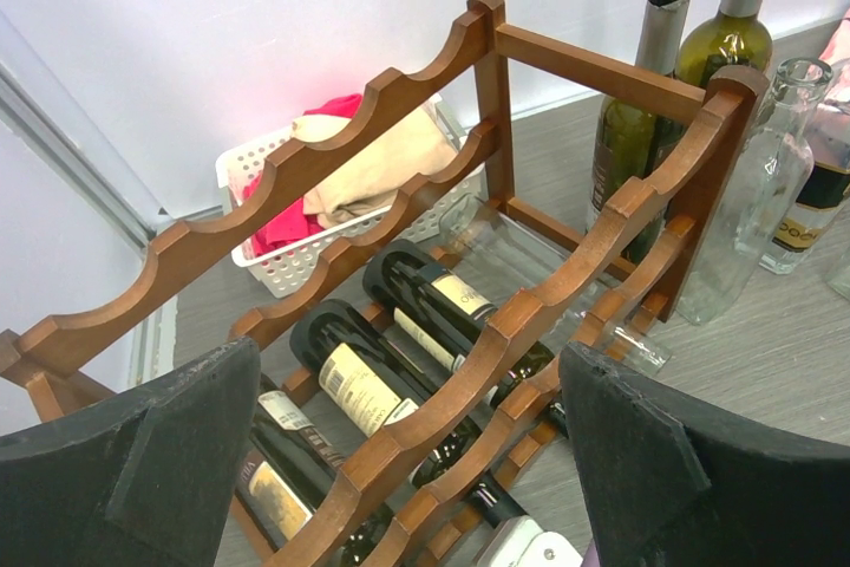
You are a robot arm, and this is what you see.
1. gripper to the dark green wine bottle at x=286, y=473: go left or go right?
Left, judging by the image.
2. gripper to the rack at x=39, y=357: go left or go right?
Left, judging by the image.
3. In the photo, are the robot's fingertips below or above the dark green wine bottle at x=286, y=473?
In the photo, the robot's fingertips are above the dark green wine bottle at x=286, y=473.
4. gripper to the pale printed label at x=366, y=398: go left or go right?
Left, judging by the image.
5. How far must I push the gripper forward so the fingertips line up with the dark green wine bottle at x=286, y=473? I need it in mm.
Roughly 55mm ahead of the tips.
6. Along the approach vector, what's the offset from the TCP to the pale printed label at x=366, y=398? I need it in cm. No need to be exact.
It's 12cm.
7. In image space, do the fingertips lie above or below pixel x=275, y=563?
In the photo, the fingertips are above pixel x=275, y=563.
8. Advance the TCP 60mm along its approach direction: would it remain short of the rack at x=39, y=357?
yes
